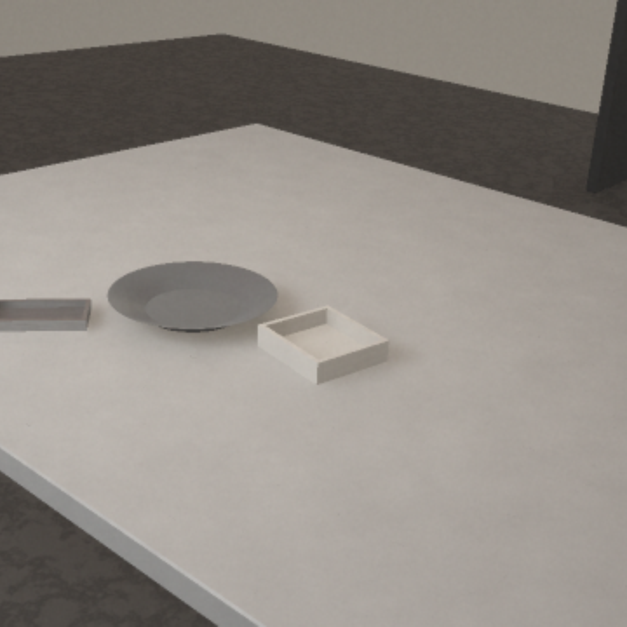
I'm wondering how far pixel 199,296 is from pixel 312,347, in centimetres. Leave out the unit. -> 18.7
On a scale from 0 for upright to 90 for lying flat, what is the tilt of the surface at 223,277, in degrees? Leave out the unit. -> 63
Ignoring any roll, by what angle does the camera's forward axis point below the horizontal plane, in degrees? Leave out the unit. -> 25
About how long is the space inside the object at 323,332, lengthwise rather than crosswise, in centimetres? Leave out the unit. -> 9.6
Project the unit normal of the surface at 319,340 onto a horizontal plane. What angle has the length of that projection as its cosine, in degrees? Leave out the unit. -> 90
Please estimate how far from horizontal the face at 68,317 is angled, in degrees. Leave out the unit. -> 5
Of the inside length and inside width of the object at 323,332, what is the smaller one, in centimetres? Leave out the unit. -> 8.6
